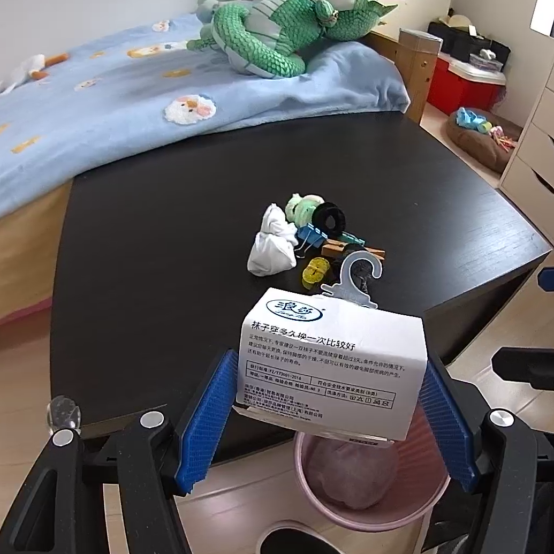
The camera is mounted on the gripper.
farther one between the green plush dragon and the pink trash bin: the green plush dragon
the white paper sock package width: 6.3 cm
the white paper sock package depth (from camera): 10.5 cm
